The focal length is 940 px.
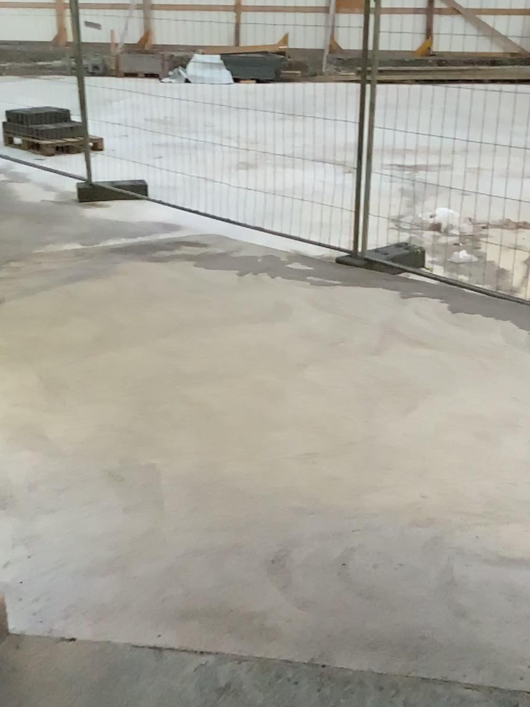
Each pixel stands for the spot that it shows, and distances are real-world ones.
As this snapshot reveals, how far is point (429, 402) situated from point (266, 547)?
1.38m

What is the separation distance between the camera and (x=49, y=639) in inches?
88.7

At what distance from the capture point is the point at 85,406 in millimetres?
3903

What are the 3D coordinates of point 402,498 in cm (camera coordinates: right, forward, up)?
(45, 303, -47)

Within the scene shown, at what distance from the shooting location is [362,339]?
473 cm

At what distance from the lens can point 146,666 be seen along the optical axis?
2.16 m

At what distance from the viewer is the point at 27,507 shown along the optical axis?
2987 millimetres

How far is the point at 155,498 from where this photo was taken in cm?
305

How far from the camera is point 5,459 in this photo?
11.0 ft

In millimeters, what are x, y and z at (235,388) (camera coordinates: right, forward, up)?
(-130, 4074, -153)

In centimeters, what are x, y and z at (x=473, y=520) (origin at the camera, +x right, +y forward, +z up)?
(64, 288, -52)

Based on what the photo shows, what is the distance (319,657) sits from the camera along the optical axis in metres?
2.19

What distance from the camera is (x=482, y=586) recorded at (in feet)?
8.21
